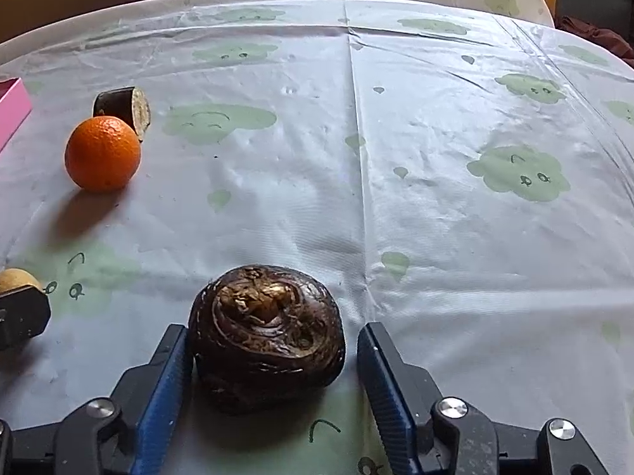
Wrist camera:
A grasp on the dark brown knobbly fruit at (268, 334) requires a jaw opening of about 4 centimetres.
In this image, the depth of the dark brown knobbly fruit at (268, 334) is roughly 10 centimetres.
